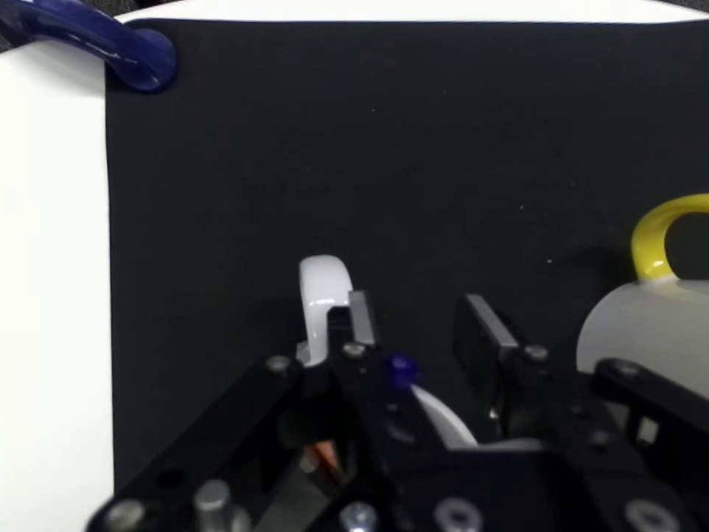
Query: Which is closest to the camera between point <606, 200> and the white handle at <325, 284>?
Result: The white handle at <325, 284> sits closer.
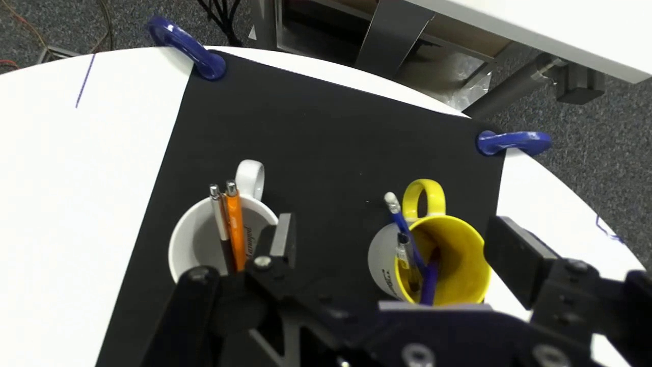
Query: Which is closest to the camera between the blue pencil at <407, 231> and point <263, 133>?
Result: The blue pencil at <407, 231> sits closer.
